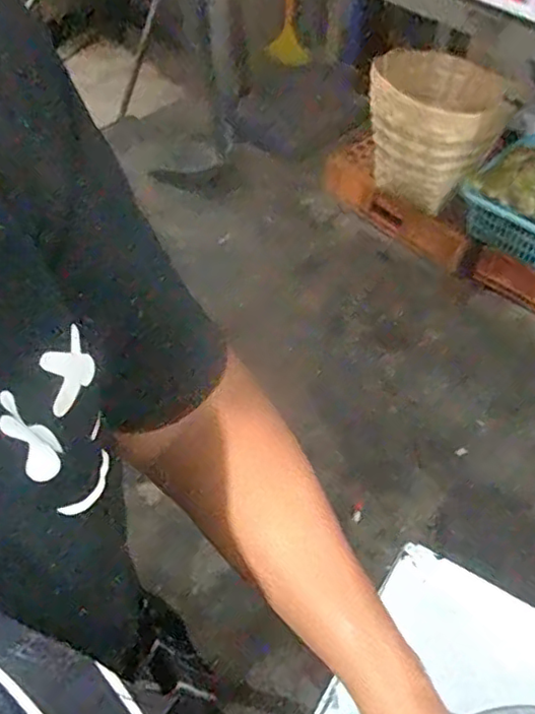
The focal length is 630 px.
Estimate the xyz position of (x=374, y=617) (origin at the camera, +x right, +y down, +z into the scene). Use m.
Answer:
(0.058, 0.142, 0.330)

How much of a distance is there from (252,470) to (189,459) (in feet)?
0.12

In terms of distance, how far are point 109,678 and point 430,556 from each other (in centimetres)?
38.9

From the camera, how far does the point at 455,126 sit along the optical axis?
4.787ft

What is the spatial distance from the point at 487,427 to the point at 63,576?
143.9 cm

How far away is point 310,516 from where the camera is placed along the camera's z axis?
0.35 meters

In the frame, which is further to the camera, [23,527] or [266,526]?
[266,526]

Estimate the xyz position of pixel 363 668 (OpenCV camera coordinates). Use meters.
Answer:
(0.051, 0.165, 0.319)

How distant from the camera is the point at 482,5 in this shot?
1264mm

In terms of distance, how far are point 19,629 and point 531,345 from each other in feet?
5.39

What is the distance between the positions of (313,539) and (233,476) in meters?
0.06

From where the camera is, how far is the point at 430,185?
5.189ft

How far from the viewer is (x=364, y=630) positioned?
32.6 cm

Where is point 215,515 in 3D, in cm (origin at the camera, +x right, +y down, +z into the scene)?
(-2.8, 8.9, 34.4)

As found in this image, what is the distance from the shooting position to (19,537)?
0.654 ft

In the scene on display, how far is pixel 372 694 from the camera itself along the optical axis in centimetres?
31.4

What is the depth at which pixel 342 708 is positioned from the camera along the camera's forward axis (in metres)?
0.46

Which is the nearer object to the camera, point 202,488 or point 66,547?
point 66,547

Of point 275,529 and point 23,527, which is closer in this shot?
point 23,527

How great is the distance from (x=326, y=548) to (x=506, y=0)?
1.31 m

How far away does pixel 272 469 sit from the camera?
0.35 meters
